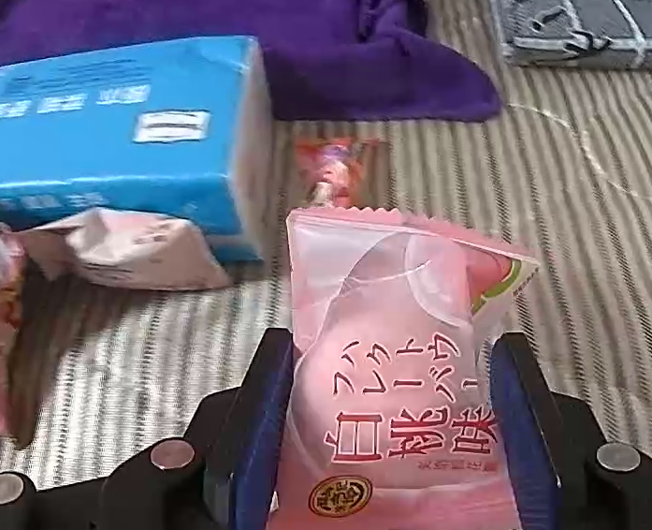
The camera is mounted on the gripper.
Compute the depth of the spot at pixel [629, 233] in camera coordinates. Give it in millimetres.
226 mm

Can you estimate how far the spot at pixel [380, 29] is from the spot at pixel [112, 387], in millimetres?
196 mm

distance camera the spot at pixel [584, 232]
Give it in millimetres.
228 mm

Guess how far the spot at pixel [198, 482] is from the lens. Give it in millimetres.
77 mm

Using depth, how far is the spot at pixel [629, 233] from the spot at pixel [198, 482], in millimetres?
215 mm

Does the camera see the spot at pixel [380, 29] from a shorter distance than the spot at pixel [112, 387]?
no

Need depth of the spot at pixel [403, 284] from the camera. Give it in millimetres.
109 mm

What's the distance from my viewpoint to the spot at pixel [152, 302], in millimetres?
230 mm

